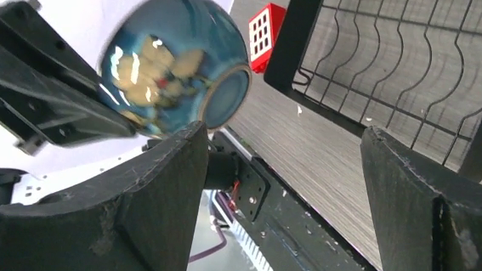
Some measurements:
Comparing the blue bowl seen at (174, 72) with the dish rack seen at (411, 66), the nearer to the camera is the blue bowl.
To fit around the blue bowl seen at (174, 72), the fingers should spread 10.3 centimetres.
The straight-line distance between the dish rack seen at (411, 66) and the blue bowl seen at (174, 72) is 26.0 centimetres.
